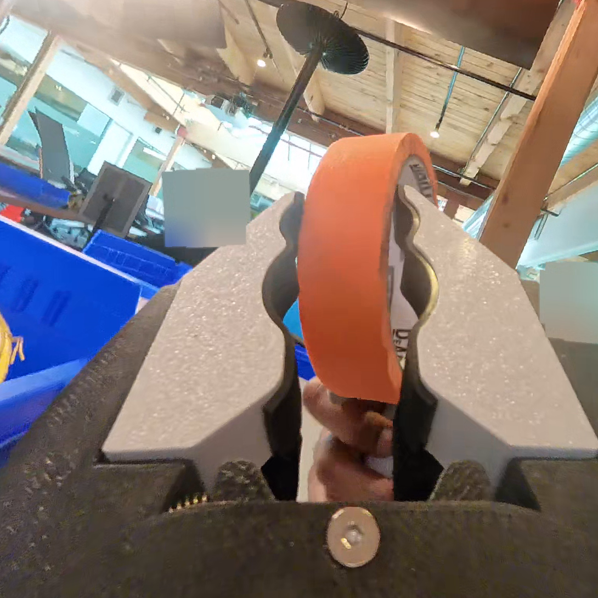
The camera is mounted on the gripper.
- For this image, is the camera closer to the point at (517,229) or not, when compared with the point at (500,471)? (yes/no)
= no
- For this image, is the camera closer to the point at (122,315) or not, when compared with the point at (415,19)? (yes/no)
= yes
- For this image, is the camera closer to the point at (458,94) or not, when compared with the point at (108,424)? (yes/no)
= no
- How far into the scene is the point at (378,21), counting from the camera, in meters? Number only.
= 3.64
- Distance of the point at (122,315) relative to the point at (517,229), in meters? Number only.
= 1.76
